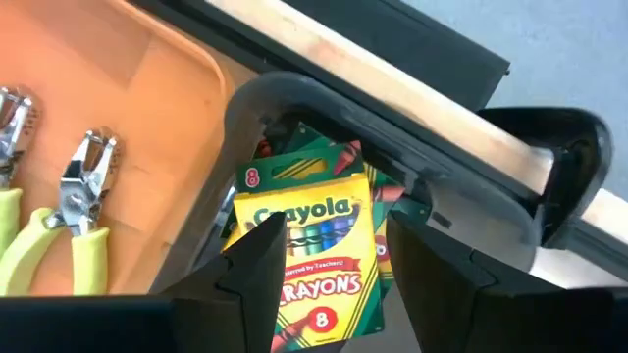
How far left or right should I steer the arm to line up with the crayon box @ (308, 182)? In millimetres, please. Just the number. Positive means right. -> -13
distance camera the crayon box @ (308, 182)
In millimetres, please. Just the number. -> 164
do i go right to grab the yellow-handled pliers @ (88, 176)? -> No
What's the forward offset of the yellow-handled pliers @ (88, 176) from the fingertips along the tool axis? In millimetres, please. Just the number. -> 87
